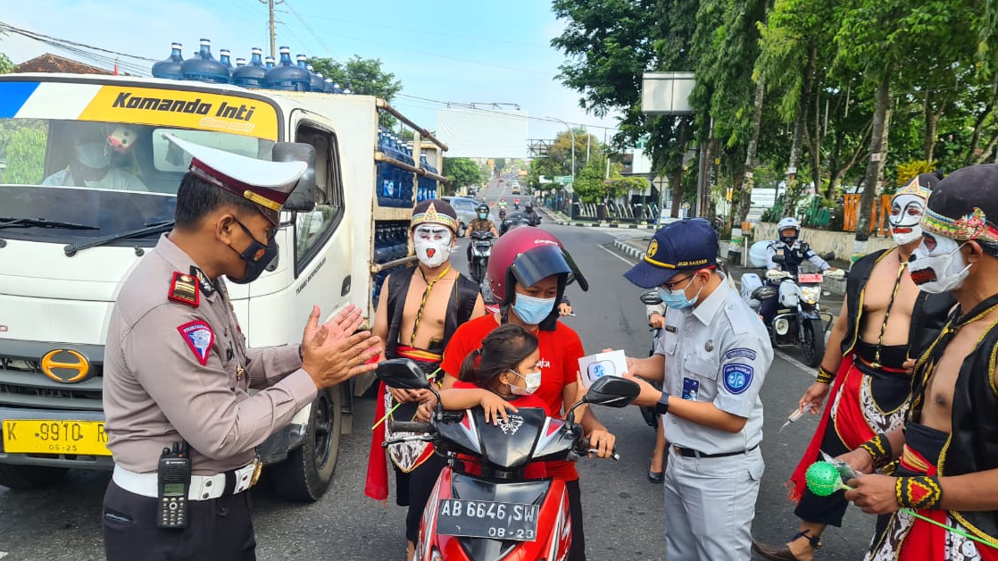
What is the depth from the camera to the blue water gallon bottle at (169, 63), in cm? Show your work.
Opposite edges: (173, 42), (173, 79)
Actual span parallel to the image plane ≈ 30.9 cm
Span in pixels = 79 - 42 = 37 px
Focal length ≈ 740 px
Depth = focal length × actual span / span in pixels = 740 × 30.9 / 37 = 618.0 cm
